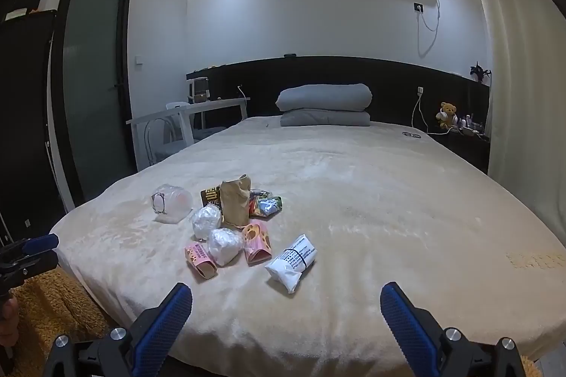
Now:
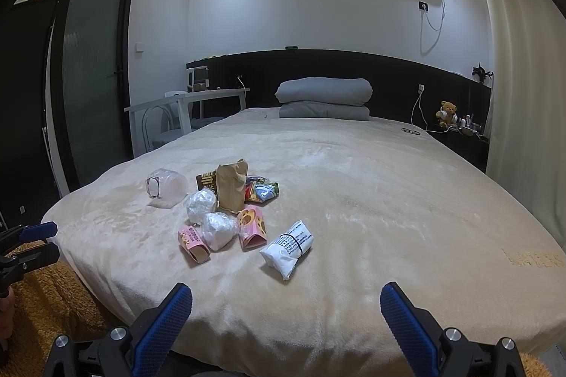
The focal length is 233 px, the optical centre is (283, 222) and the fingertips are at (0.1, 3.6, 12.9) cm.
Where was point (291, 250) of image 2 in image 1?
[295, 264]
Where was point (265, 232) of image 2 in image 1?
[270, 247]
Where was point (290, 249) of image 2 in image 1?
[294, 264]
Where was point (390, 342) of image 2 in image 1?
[393, 350]
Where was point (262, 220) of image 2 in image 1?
[267, 235]
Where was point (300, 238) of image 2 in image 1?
[304, 252]
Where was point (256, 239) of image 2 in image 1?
[261, 254]
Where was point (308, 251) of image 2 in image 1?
[312, 264]
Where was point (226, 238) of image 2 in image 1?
[232, 254]
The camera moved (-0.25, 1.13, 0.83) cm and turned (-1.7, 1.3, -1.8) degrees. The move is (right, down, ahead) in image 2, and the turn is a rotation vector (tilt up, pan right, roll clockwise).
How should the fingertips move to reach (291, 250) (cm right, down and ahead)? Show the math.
In image 1: (295, 264)
Lens distortion: small
With the camera's turn undone = (295, 264) rotated by (1.7, -1.3, 1.8) degrees = (288, 257)
Shift in y = 257 - 250 = 7 px, too small to triangulate
Depth ≈ 28.8 cm
Right of the camera = (x - centre x) * depth / focal length = (291 - 283) * 28.8 / 233 = 1.0 cm
Down from the camera = (y - centre y) * depth / focal length = (250 - 222) * 28.8 / 233 = 3.5 cm
Offset = (right, down, depth) - fingertips = (1.0, 3.5, 28.8) - (0.1, 3.6, 12.9) = (0.9, -0.1, 15.9) cm
If I closed now, would that point be between the fingertips? no
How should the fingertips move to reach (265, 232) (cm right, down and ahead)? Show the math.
In image 1: (270, 247)
Lens distortion: small
With the camera's turn undone = (270, 247) rotated by (1.7, -1.3, 1.8) degrees = (264, 240)
Shift in y = 240 - 232 = 8 px, too small to triangulate
Depth ≈ 34.8 cm
Right of the camera = (x - centre x) * depth / focal length = (265 - 283) * 34.8 / 233 = -2.7 cm
Down from the camera = (y - centre y) * depth / focal length = (232 - 222) * 34.8 / 233 = 1.5 cm
Offset = (right, down, depth) - fingertips = (-2.7, 1.5, 34.8) - (0.1, 3.6, 12.9) = (-2.8, -2.1, 21.9) cm
If I closed now, would that point be between the fingertips? no
